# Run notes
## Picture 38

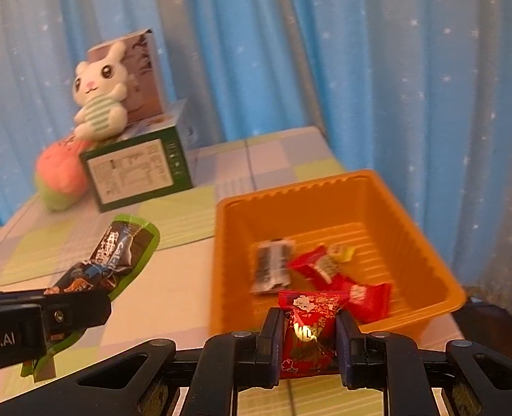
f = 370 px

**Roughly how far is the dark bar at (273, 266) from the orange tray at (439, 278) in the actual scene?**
190 mm

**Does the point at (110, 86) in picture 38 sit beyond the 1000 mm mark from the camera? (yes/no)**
no

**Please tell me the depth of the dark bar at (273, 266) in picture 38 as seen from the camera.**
419 mm

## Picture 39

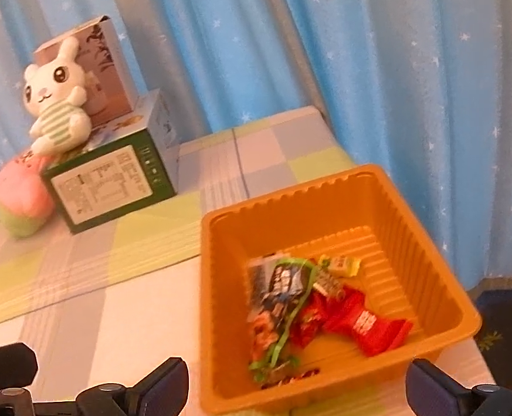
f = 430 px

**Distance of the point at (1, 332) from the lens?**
551 mm

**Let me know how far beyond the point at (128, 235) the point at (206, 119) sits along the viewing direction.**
300 mm

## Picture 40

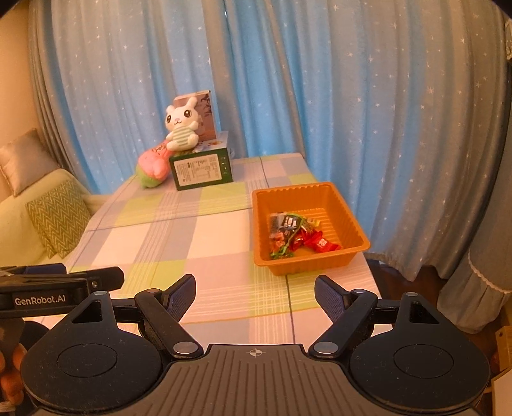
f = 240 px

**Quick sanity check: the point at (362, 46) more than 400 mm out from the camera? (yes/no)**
yes

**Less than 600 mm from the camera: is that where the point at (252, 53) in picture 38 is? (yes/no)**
no

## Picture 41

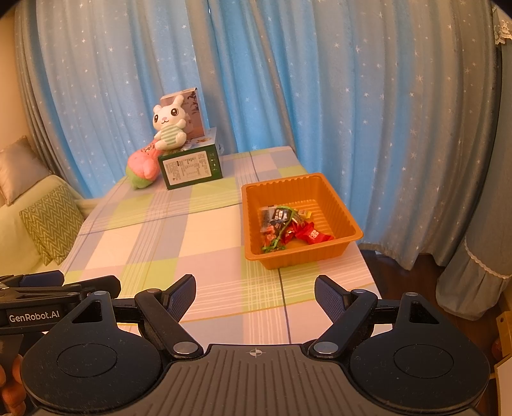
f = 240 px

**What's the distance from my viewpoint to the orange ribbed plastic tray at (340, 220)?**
474 mm

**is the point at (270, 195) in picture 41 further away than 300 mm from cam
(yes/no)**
yes

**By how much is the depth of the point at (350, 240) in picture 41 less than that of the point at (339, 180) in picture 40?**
683 mm

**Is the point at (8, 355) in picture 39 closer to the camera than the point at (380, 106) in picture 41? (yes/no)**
yes

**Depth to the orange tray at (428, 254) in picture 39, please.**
350 mm

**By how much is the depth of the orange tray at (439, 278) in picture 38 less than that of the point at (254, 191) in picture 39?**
357 mm

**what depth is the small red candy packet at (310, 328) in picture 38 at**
130 mm

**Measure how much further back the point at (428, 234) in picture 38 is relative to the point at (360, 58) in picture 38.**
199 mm

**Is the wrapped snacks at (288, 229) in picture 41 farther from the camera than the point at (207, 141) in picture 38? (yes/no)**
no

